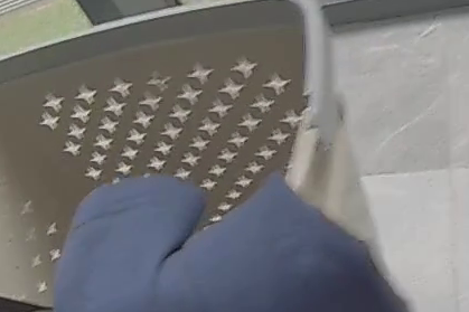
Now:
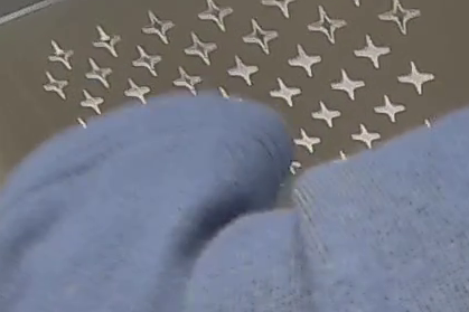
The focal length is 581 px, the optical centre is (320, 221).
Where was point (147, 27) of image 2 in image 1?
[114, 86]
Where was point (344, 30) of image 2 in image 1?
[243, 91]
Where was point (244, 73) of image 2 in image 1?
[181, 114]
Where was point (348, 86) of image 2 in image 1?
[250, 123]
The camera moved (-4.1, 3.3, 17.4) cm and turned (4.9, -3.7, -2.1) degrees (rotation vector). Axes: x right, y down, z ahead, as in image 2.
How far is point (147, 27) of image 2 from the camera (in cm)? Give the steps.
Same point in image 1: (114, 86)
Lens distortion: too large to triangulate
Depth ≈ 32.1 cm
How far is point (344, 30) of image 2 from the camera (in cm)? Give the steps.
Same point in image 1: (243, 91)
Lens distortion: too large to triangulate
Depth ≈ 29.5 cm
